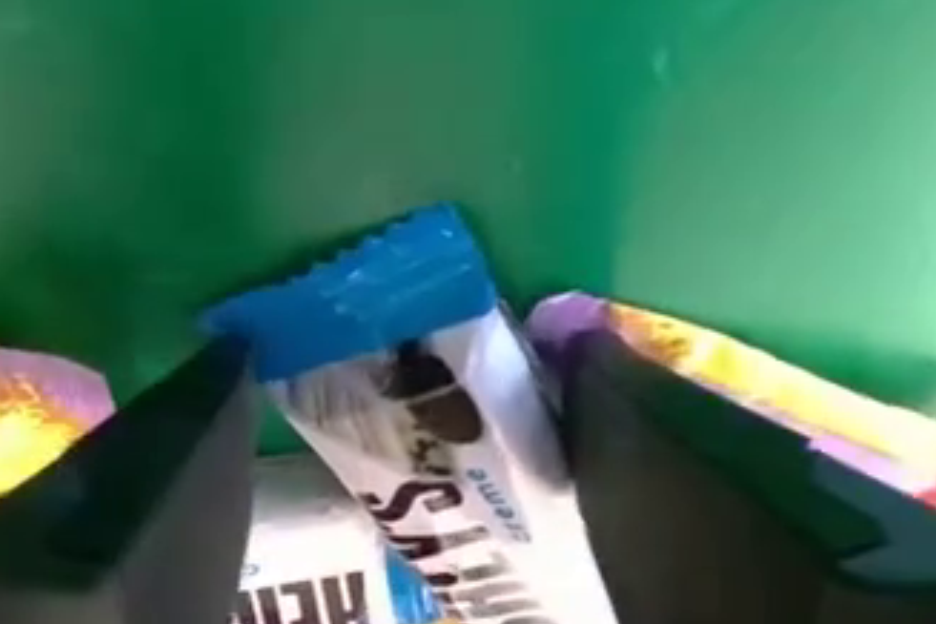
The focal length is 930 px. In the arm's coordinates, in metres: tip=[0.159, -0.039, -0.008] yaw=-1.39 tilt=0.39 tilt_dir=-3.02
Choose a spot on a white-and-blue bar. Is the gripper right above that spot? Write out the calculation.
White-and-blue bar: at (422, 410)
Spot straight below the gripper: (429, 375)
Gap right in the image ≈ -0.002 m
Gap up in the image ≈ 0.008 m, ignoring height (the point only appears below the landing spot because of the viewpoint)
Image right, in the arm's axes = (cos(yaw), sin(yaw)) = (cos(-1.39), sin(-1.39)) = (0.180, -0.984)
Image up, in the arm's axes = (-sin(yaw), cos(yaw)) = (0.984, 0.180)
Move = gap right * image right + gap up * image up = -0.002 * (0.180, -0.984) + 0.008 * (0.984, 0.180) = (0.008, 0.003) m
Goal = tip + move = (0.159, -0.039) + (0.008, 0.003) = (0.167, -0.036) m
Length of the move = sqrt(0.008^2 + 0.003^2) = 0.009 m
Lined up (within 0.02 m)? 0.009 < 0.02, so yes
